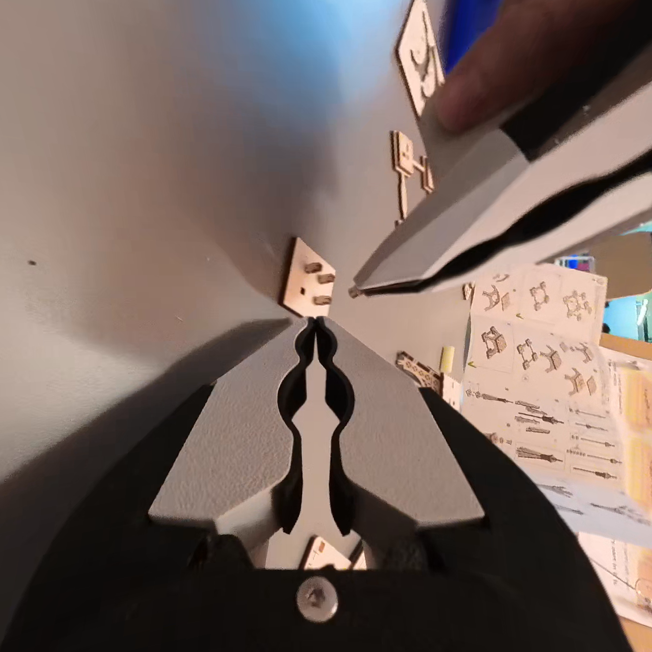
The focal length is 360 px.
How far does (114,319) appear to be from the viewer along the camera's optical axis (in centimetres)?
9.4

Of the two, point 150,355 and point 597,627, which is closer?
point 597,627

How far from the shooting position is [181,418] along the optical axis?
82mm

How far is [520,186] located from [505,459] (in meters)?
0.07

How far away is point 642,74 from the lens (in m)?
0.08

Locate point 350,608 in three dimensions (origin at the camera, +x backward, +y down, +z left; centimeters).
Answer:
(-4.6, 3.9, -0.3)

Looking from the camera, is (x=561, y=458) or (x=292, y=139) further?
(x=561, y=458)

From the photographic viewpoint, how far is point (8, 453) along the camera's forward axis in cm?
7.3

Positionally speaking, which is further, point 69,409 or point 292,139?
point 292,139

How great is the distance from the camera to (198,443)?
7.6 cm

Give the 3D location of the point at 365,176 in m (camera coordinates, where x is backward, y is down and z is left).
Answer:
(-0.220, -0.088, -0.023)

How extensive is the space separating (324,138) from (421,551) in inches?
7.18

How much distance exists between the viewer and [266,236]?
0.14 m

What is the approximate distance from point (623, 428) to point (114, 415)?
50.6 centimetres

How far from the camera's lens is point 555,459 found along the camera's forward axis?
36.4cm

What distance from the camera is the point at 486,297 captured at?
0.45m

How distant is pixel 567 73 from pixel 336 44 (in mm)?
147
